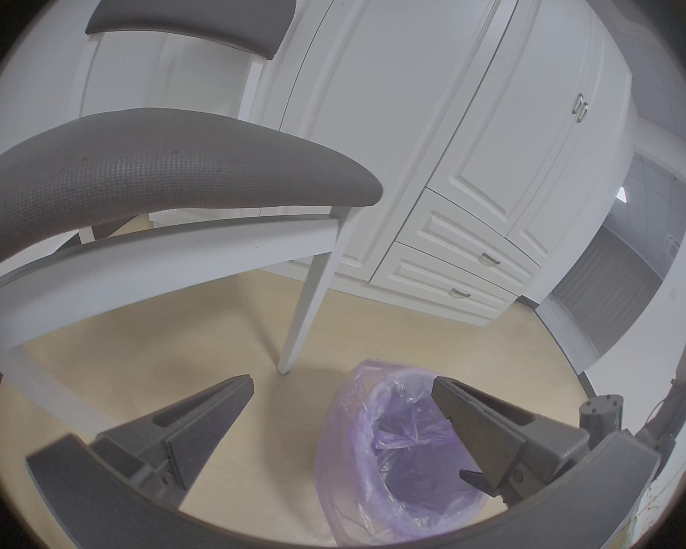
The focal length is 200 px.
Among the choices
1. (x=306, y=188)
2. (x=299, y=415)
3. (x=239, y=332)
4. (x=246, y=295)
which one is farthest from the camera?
(x=246, y=295)

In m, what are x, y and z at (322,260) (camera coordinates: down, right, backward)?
(-0.017, -0.025, -0.240)

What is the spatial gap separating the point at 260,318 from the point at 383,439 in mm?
422

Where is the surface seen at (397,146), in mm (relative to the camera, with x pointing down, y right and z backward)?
(-317, 136, -434)

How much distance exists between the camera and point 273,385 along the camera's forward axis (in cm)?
39.1

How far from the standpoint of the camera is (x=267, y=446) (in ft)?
0.946

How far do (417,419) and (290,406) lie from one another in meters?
0.263

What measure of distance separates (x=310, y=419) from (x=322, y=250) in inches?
14.60

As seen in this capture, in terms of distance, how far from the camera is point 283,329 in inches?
20.47

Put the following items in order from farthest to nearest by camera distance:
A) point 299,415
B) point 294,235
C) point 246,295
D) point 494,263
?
point 494,263
point 246,295
point 299,415
point 294,235

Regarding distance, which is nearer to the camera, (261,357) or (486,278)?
(261,357)

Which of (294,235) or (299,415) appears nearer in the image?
(294,235)

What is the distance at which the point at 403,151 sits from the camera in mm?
441

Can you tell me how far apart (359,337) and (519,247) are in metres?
0.715

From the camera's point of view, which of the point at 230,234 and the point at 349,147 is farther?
the point at 349,147

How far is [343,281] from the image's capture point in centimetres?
71.4

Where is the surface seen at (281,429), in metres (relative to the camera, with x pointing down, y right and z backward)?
(0.312, -0.123, -0.324)

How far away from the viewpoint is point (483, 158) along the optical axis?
440mm

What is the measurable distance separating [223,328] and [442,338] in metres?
0.792

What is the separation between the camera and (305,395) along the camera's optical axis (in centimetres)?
40.3

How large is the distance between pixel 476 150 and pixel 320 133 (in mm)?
416

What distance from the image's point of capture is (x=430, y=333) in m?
0.748

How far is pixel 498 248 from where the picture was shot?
62.4 centimetres
